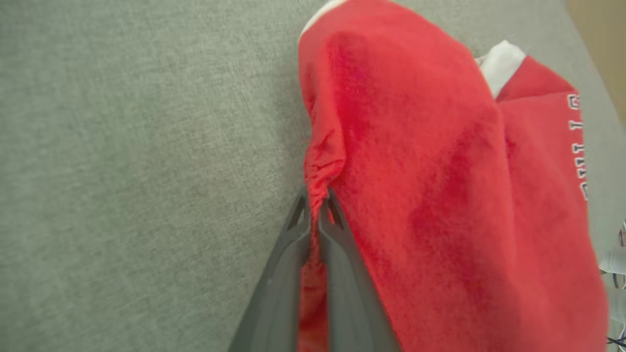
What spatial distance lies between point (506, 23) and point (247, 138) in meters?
0.263

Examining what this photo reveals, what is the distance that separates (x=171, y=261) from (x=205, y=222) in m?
0.018

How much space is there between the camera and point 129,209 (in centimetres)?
8.4

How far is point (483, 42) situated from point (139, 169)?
0.804ft

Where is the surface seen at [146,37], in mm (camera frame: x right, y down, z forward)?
(-72, -57, 101)

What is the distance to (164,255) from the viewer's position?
0.278 feet

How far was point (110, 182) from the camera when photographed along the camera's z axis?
0.084 meters

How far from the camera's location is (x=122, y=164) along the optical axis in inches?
3.41

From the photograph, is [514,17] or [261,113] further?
[514,17]

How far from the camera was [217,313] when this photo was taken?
0.284 ft

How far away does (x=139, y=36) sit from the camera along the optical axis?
0.100 metres

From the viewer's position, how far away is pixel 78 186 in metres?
0.081

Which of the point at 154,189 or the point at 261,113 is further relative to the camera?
the point at 261,113

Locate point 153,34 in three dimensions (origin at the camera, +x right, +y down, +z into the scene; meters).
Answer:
(-0.070, -0.059, 0.102)

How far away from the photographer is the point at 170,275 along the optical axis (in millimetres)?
84

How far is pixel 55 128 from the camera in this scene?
0.270 ft

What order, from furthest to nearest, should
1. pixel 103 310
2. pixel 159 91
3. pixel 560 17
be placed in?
pixel 560 17
pixel 159 91
pixel 103 310

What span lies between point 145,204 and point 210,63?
6.6 centimetres

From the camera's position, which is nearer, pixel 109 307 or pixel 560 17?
pixel 109 307

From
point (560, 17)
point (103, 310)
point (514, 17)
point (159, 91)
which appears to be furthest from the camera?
point (560, 17)

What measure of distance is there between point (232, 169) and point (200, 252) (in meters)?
0.034

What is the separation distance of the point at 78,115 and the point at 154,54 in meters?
0.038

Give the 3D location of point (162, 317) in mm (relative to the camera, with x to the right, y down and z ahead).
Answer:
(-52, 52, 81)
